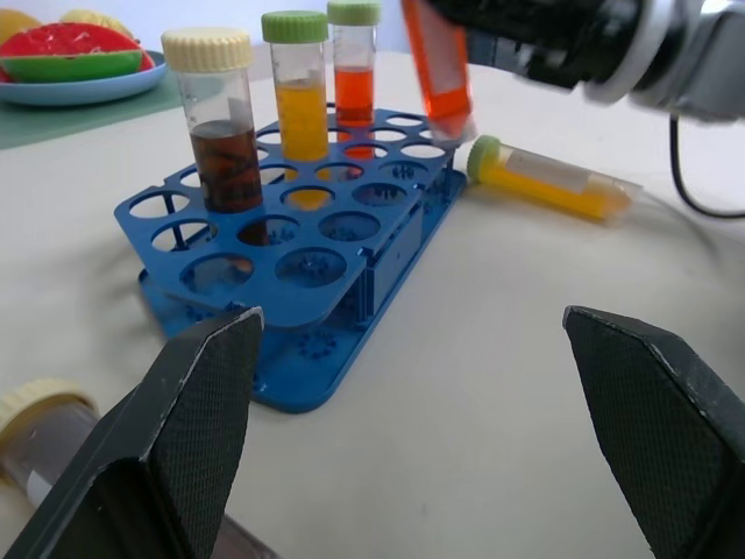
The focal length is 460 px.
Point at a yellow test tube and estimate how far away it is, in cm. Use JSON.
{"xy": [508, 169], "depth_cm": 32.8}
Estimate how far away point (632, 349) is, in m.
0.077
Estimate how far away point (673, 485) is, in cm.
6.6
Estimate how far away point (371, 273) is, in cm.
19.6
